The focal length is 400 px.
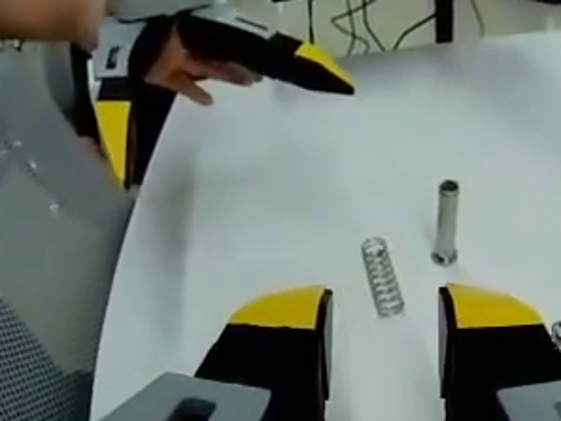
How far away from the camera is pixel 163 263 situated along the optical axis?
0.921ft

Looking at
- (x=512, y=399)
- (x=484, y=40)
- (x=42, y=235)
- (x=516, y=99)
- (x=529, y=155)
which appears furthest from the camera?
(x=484, y=40)

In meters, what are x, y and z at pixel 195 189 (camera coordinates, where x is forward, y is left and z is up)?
(0.349, 0.075, 0.016)

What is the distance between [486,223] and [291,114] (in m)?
0.255

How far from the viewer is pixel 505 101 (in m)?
0.377

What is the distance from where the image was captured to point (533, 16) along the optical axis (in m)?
3.143

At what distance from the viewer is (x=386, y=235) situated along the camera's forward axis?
0.265m

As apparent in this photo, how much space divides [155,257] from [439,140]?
263mm

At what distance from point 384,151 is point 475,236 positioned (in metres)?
0.129

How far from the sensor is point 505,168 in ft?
0.946

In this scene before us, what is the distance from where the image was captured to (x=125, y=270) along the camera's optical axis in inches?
11.00

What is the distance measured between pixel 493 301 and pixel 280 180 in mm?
261

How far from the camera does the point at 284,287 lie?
0.248 m

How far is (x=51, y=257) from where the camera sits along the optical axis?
0.815 feet

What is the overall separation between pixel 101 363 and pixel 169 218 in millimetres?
139

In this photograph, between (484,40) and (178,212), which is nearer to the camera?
(178,212)

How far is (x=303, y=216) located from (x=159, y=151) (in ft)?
0.649

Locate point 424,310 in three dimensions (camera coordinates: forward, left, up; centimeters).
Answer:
(21.1, -7.7, -5.9)

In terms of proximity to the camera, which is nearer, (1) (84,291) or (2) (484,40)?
(1) (84,291)

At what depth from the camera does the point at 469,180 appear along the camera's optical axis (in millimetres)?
289

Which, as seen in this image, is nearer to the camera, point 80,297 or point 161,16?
point 161,16

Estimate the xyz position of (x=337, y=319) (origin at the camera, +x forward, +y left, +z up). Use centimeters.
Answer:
(22.0, -2.9, -6.3)

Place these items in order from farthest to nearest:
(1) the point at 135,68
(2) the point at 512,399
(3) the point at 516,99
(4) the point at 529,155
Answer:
1. (3) the point at 516,99
2. (4) the point at 529,155
3. (1) the point at 135,68
4. (2) the point at 512,399
